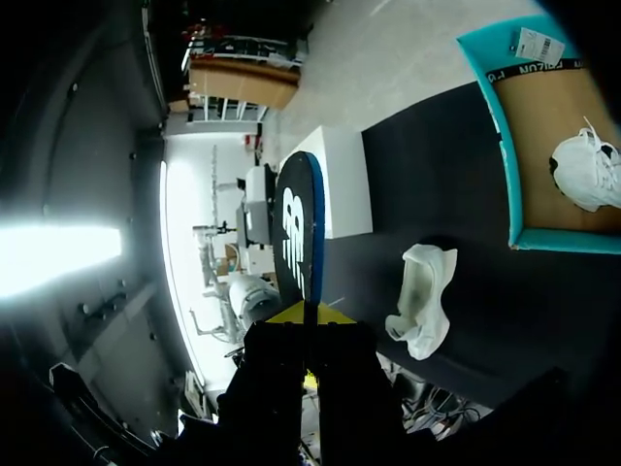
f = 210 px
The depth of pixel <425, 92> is one hundred centimetres.
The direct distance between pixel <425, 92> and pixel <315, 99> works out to one hundred sixty-six centimetres.
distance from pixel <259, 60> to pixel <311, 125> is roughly one hundred fifty-eight centimetres
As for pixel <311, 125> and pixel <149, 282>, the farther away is pixel <149, 282>.
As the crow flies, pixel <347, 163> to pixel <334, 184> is eight centimetres.
